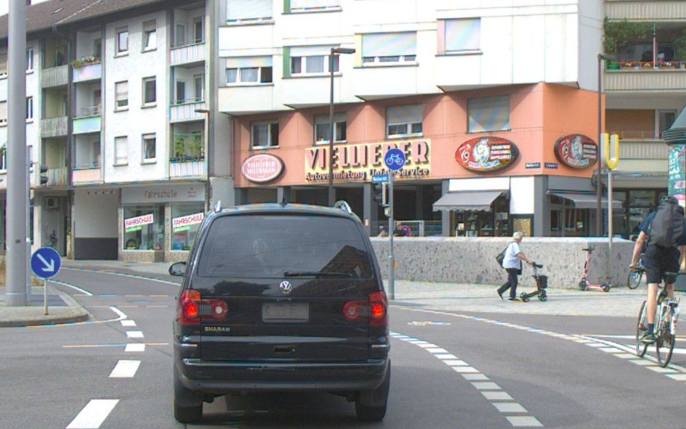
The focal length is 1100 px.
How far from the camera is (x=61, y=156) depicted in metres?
65.6

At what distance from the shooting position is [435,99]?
45.8 m

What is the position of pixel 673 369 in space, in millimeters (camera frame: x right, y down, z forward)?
(3789, 1697, 12619)

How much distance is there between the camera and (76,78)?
6252 centimetres

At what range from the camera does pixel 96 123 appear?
6091 centimetres

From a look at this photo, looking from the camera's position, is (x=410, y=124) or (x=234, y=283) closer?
(x=234, y=283)

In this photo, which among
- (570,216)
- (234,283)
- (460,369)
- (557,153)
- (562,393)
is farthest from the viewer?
(570,216)

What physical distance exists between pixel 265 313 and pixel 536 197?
35.4 meters

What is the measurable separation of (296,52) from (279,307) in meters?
42.0

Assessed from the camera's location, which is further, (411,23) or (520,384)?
(411,23)

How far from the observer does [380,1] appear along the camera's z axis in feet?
151

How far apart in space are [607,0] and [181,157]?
22.3m

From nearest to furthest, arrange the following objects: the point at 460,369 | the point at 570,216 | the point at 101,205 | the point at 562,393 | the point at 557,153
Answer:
1. the point at 562,393
2. the point at 460,369
3. the point at 557,153
4. the point at 570,216
5. the point at 101,205

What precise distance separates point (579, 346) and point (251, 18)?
1546 inches

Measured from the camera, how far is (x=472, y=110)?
44.6 metres

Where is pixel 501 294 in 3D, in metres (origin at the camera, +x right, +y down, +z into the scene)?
(4.38, 2.12, 30.53)

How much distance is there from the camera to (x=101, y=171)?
60.6m

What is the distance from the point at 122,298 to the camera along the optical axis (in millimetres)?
28784

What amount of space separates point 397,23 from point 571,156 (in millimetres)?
9024

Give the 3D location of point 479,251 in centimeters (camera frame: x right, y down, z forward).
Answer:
(438, 111, 3531)

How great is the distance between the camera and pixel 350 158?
1933 inches

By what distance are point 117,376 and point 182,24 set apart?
47.0 m

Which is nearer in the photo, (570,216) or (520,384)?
(520,384)
